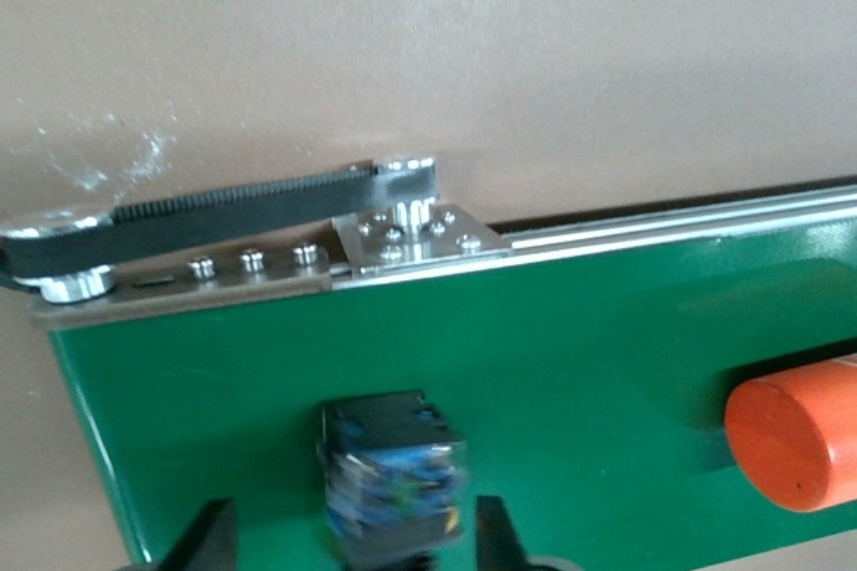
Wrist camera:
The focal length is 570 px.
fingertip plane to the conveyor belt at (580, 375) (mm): 28
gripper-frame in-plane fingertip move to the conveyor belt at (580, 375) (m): 0.07 right, then 0.04 up
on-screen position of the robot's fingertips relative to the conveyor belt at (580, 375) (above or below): below
